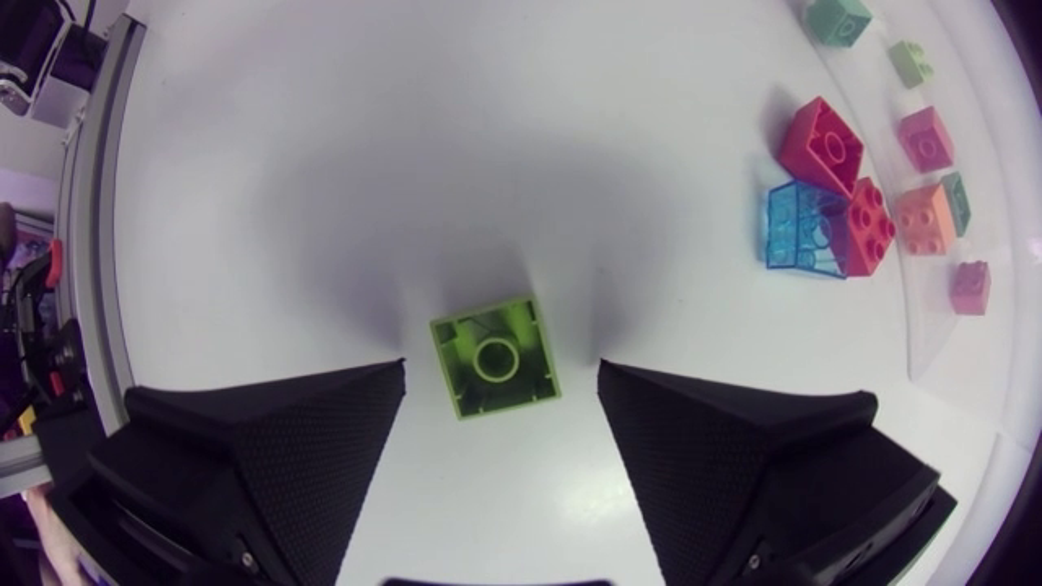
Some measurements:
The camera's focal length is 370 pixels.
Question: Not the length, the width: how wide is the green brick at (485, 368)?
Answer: The estimated width of the green brick at (485, 368) is 32 millimeters.

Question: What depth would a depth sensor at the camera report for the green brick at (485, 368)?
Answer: Measured from the camera, the green brick at (485, 368) is 104 millimeters away.

